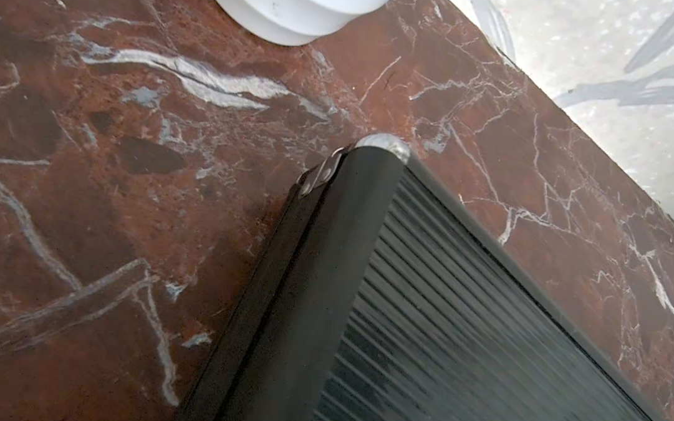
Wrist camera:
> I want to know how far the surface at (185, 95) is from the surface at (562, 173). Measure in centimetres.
33.0 centimetres
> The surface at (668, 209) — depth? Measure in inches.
22.5 inches
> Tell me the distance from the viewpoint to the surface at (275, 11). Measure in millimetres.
190 millimetres
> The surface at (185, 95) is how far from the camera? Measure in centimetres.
17.7 centimetres
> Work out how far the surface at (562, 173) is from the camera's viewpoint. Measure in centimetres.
39.2 centimetres
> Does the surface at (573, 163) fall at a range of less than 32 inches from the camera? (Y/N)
Y
